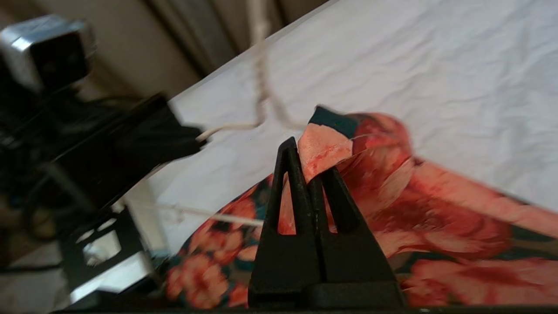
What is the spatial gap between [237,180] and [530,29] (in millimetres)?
760

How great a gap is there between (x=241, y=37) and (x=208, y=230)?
2.744ft

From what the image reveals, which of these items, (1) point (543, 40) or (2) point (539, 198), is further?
(1) point (543, 40)

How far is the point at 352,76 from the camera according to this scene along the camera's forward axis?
67.6 centimetres

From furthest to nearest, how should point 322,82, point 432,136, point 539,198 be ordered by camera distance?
point 322,82 → point 432,136 → point 539,198

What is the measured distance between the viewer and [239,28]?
1079 millimetres

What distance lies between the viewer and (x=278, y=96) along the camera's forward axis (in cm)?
68.8

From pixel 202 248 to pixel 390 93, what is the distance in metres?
0.533

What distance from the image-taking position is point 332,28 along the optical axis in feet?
2.417

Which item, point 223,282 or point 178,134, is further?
point 223,282

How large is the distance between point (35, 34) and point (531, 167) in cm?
71.0

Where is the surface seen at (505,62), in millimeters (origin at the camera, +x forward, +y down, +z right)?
(618, -215, 507)

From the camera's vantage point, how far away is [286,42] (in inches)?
29.38

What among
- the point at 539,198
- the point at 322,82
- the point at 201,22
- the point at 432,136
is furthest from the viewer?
the point at 201,22

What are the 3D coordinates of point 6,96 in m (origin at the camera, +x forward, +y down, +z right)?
(0.229, -0.051, -0.228)

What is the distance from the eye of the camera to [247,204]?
0.582m

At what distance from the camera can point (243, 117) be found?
68.4 centimetres

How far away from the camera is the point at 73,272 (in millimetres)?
546

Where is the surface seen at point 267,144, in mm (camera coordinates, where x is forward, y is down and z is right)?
(642, -30, -30)

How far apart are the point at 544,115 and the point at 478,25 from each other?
0.272 m

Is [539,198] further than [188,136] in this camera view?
Yes

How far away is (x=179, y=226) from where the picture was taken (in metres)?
0.602

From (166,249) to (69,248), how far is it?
0.634 feet
